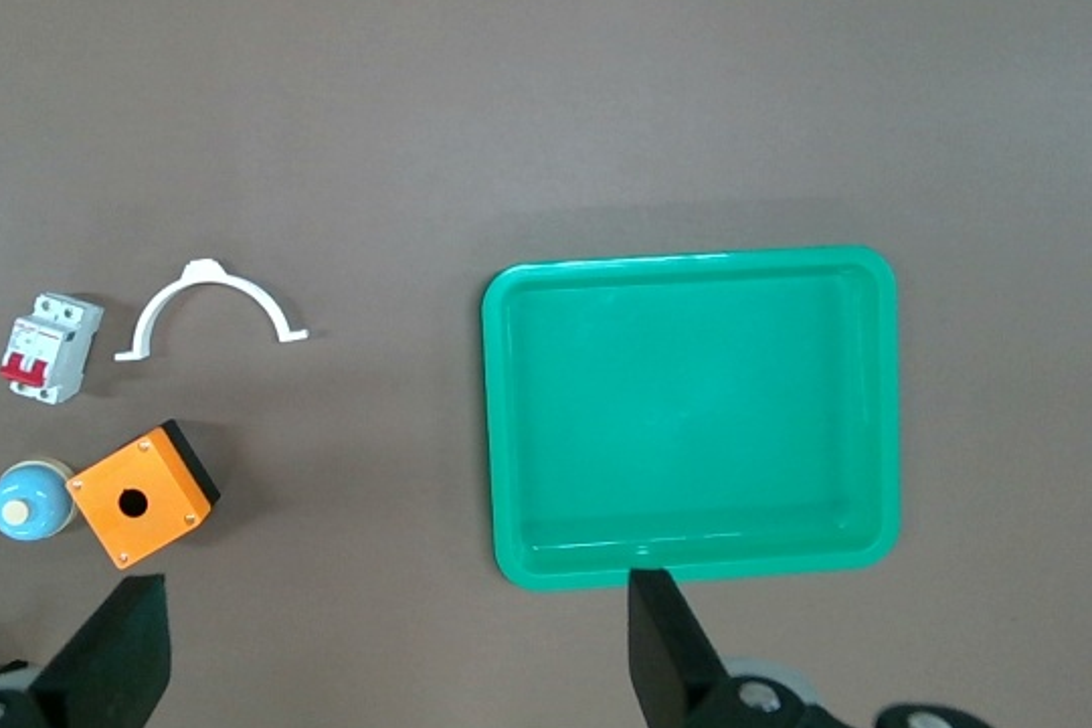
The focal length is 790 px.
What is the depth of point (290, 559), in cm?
64.8
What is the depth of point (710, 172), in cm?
64.0
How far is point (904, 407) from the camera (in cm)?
65.8
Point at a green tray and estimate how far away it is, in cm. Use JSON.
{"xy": [694, 407], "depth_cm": 65.1}
